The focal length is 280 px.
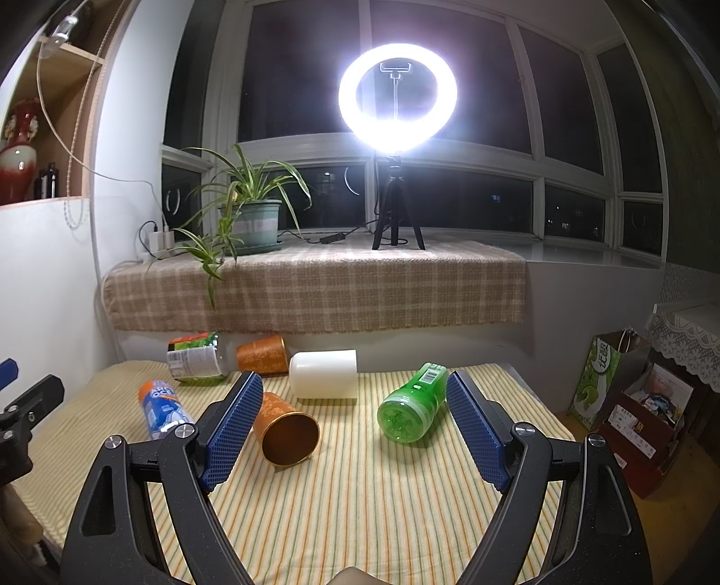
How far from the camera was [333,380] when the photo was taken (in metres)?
0.367

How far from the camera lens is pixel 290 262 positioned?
1.489 feet

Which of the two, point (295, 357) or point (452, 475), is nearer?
point (452, 475)

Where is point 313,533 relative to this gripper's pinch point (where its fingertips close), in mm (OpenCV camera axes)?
(-39, 179, 56)

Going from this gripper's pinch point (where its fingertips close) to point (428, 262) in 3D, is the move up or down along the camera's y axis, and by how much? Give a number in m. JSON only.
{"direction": "up", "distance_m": 0.100}

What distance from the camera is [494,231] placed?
1.208 metres

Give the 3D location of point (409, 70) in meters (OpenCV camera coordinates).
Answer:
(0.112, -0.469, 0.416)

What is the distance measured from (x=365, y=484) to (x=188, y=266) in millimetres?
472

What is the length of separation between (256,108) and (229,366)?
1.160 m

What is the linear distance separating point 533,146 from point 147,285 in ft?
5.515

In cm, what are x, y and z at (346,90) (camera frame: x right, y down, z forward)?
(-1.8, -46.0, 48.3)

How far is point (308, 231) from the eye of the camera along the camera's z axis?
3.769 ft

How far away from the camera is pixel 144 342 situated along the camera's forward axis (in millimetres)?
485

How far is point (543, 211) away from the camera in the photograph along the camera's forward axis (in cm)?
113.5

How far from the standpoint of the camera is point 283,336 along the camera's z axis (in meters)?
0.486

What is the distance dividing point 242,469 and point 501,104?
1.672 m

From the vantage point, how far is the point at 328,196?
1.149 metres

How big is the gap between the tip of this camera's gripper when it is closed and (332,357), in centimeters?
25.7

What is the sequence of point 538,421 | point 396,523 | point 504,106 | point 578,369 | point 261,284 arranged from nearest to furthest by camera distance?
point 396,523 < point 538,421 < point 261,284 < point 578,369 < point 504,106

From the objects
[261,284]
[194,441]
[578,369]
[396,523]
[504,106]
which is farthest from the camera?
[504,106]

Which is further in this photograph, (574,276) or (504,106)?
(504,106)

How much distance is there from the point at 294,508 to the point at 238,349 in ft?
0.943

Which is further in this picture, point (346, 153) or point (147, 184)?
point (346, 153)

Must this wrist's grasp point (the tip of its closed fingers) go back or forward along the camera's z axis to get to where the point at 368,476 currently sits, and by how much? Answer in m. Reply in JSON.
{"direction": "forward", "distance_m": 0.127}

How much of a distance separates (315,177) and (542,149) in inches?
46.73

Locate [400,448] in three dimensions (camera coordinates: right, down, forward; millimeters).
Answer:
(54, 179, 296)

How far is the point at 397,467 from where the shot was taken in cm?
26.7
